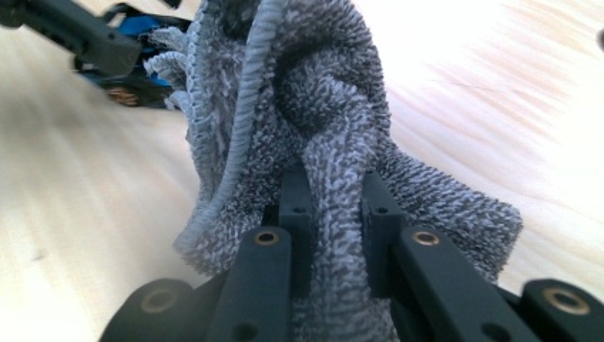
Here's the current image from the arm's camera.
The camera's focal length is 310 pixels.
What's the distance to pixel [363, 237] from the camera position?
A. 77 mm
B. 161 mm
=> A
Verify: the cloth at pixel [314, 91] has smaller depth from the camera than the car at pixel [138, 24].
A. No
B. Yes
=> B
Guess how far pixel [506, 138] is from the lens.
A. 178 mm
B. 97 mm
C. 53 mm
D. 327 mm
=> A
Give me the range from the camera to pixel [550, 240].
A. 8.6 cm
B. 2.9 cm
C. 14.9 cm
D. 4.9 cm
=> C
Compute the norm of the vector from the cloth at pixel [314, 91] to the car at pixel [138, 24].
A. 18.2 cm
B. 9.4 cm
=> A
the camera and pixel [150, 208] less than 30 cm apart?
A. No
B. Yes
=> B
